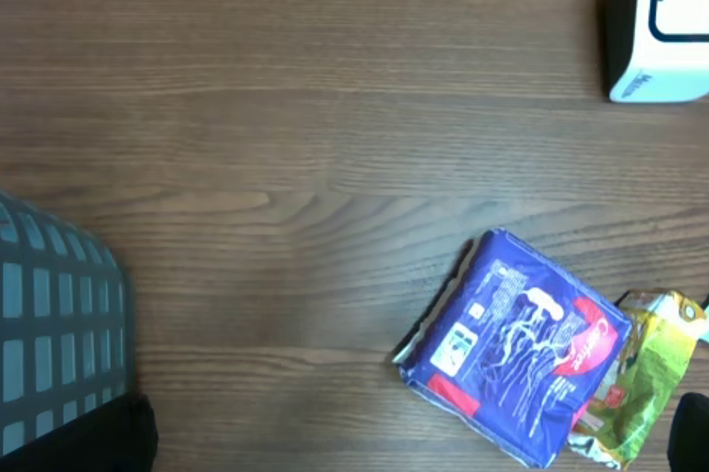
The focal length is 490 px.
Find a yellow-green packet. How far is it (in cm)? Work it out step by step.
Pixel: (608, 434)
Opposite edges: (591, 459), (675, 291)
Span in pixels = √((675 - 591)² + (459 - 291)²) = 188 px
Physical span ≈ 13.6 cm
Distance = focal length · physical span / span in pixels = 490 · 13.6 / 188 = 35.4 cm
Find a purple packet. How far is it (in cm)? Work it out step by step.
Pixel: (504, 359)
Opposite edges: (465, 423), (566, 272)
Span in pixels = √((566 - 465)² + (423 - 272)²) = 182 px
Physical span ≈ 12.7 cm
Distance = focal length · physical span / span in pixels = 490 · 12.7 / 182 = 34.2 cm
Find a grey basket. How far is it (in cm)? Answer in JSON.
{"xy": [24, 289], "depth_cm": 23.1}
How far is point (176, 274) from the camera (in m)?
0.390
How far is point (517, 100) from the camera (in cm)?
42.4
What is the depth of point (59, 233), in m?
0.278
